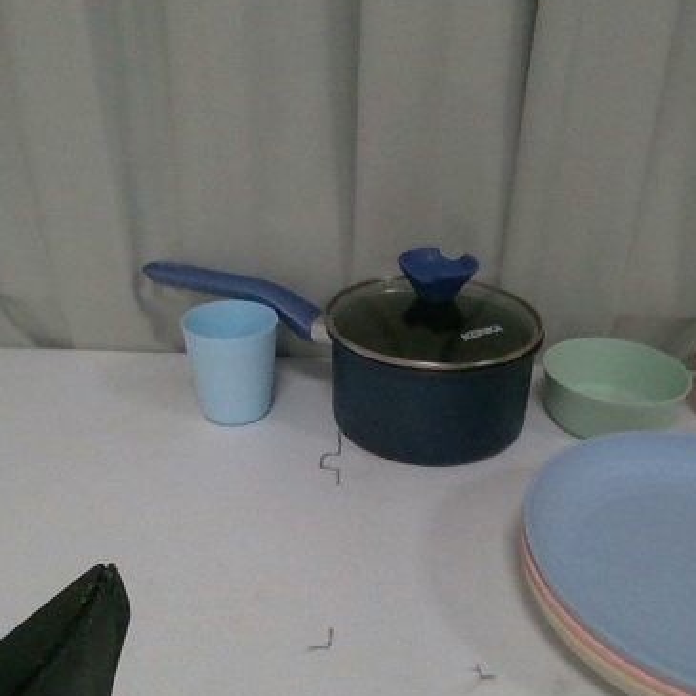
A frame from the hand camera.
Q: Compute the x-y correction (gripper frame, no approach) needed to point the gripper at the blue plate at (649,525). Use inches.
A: 7.4 inches right, 9.6 inches down
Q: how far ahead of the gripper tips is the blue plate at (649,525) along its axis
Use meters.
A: 0.317 meters
